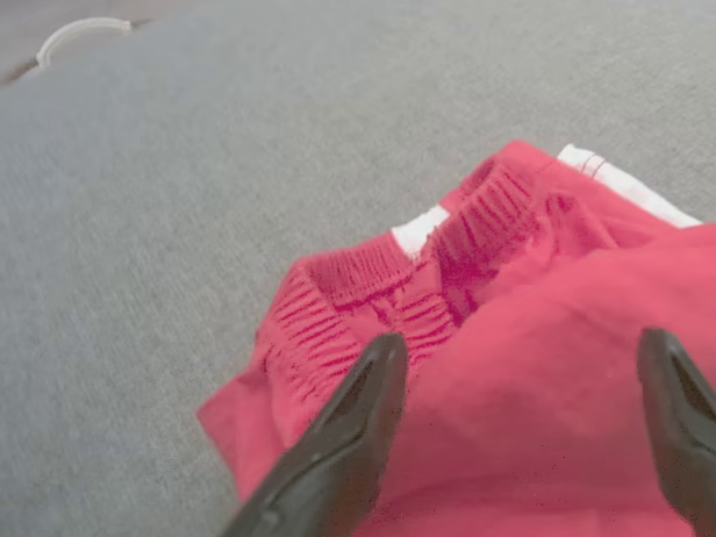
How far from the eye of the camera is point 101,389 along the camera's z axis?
0.216 m

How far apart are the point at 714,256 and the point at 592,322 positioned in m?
0.035

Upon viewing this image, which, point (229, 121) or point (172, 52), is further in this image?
point (172, 52)

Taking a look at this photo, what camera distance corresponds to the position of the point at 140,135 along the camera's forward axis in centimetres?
30.2

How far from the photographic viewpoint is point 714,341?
0.340 ft

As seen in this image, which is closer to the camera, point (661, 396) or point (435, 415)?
point (661, 396)

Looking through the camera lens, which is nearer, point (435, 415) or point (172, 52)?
point (435, 415)

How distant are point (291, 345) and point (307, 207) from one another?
0.303 feet

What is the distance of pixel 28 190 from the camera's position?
0.975 ft

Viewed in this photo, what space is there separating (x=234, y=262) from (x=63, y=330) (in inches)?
2.52

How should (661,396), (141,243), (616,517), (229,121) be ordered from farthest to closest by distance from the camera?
(229,121) > (141,243) > (616,517) > (661,396)

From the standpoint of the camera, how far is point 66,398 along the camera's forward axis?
0.718 ft

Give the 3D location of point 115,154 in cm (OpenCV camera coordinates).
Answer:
(-10.6, -5.1, 29.7)

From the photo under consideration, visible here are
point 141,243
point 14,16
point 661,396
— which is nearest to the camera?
point 661,396

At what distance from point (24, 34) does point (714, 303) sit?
54.43 inches

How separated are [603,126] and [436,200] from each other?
0.084 m

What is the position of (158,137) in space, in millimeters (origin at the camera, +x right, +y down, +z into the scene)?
(-87, -59, 297)

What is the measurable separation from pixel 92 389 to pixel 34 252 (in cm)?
8.0

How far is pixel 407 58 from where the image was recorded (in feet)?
0.982

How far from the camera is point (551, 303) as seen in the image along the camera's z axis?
0.111 meters

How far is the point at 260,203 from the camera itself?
250mm

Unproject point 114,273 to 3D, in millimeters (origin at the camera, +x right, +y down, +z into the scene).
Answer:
(-89, 3, 247)

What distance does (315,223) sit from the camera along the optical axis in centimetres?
23.5
